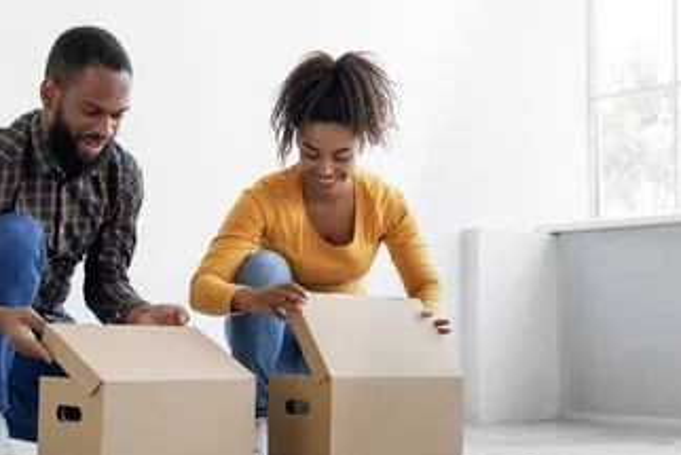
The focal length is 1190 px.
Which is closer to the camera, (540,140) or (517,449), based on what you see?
(517,449)

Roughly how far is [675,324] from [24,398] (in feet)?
6.47

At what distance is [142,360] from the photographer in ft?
5.45

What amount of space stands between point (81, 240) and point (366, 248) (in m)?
0.50

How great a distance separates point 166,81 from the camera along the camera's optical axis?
2.98 meters

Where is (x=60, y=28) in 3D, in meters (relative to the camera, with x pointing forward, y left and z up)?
(2.83, 0.66, 0.47)

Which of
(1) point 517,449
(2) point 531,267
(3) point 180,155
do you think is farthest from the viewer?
(2) point 531,267

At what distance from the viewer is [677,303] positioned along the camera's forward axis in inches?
131

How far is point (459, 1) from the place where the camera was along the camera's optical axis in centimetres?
362

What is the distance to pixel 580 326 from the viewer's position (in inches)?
143

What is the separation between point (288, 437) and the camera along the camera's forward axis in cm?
185

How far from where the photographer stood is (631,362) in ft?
11.4

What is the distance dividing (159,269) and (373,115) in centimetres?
105

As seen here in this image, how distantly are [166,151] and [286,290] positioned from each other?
1.26 meters

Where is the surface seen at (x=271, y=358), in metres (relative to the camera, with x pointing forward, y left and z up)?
(2.00, 0.12, -0.22)

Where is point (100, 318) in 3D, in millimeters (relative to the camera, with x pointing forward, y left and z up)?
(2142, 429, -163)

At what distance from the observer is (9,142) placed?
6.37ft

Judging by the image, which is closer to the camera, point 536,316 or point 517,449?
point 517,449

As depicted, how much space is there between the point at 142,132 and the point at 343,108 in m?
1.04

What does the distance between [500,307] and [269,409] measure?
5.75 feet

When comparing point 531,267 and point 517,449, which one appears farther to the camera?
point 531,267

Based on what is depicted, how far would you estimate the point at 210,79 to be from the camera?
10.1ft

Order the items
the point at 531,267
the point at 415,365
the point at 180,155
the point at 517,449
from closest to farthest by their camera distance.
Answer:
the point at 415,365 < the point at 517,449 < the point at 180,155 < the point at 531,267
